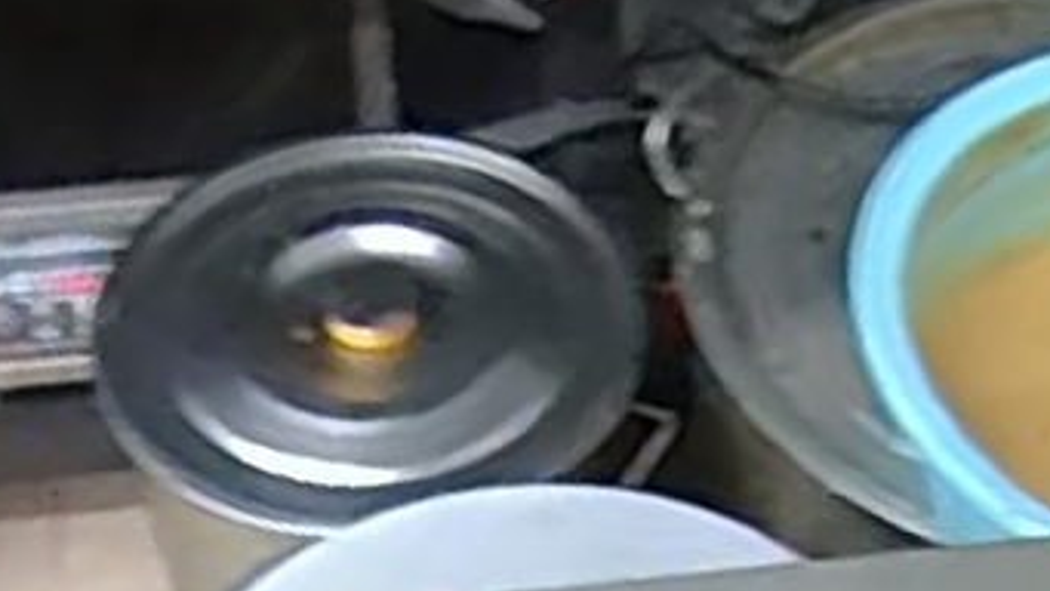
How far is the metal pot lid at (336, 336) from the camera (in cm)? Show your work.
Edge pixels: (91, 343), (647, 343)
Real size ≈ 32.9 cm
Size in the image = 647 − 91 = 556 px
Focal length ≈ 2160 px
Distance = focal length × real size ÷ size in the image = 2160 × 32.9 ÷ 556 = 127.8 cm
